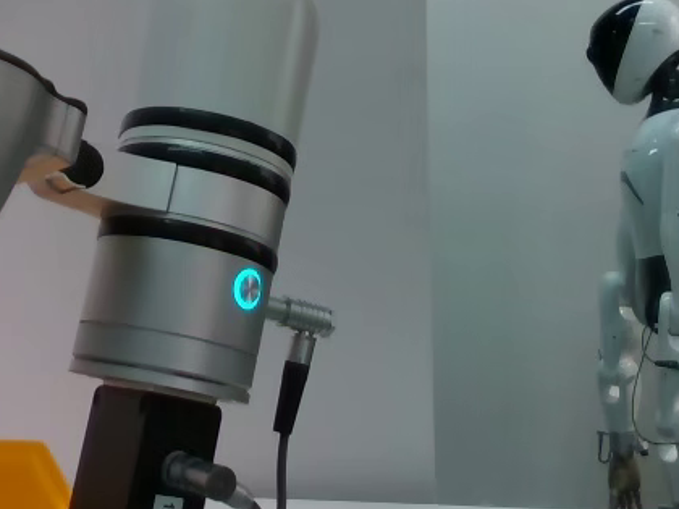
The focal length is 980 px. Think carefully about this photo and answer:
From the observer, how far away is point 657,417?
1.828m

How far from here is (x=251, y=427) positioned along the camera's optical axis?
0.847 metres

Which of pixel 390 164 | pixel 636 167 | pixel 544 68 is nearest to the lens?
pixel 390 164

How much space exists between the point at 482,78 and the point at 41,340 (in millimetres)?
2052

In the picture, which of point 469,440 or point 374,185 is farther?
point 469,440

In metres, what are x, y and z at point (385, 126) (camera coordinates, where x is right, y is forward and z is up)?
(0.039, 0.844, 0.109)

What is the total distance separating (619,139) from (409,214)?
200.4 cm

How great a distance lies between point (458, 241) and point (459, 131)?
11.85 inches

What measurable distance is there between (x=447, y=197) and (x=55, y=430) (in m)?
1.992

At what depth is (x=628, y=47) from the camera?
2.031 metres

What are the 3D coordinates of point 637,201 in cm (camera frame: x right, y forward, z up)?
(58.7, 200.9, 10.5)

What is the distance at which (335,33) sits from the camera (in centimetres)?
84.1

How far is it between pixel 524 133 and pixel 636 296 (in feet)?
2.494

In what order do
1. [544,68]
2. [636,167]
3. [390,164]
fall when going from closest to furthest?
[390,164]
[636,167]
[544,68]

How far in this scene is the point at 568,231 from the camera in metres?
2.727

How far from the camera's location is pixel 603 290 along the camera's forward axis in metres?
2.318

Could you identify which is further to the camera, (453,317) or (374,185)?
(453,317)

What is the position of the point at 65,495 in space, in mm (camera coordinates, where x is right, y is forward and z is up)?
(-144, 509, -127)

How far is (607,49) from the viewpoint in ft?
6.799

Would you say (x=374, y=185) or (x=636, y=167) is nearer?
(x=374, y=185)

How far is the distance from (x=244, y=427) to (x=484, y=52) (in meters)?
2.050

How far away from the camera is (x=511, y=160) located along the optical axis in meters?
2.729

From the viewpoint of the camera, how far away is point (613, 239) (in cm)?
272.6
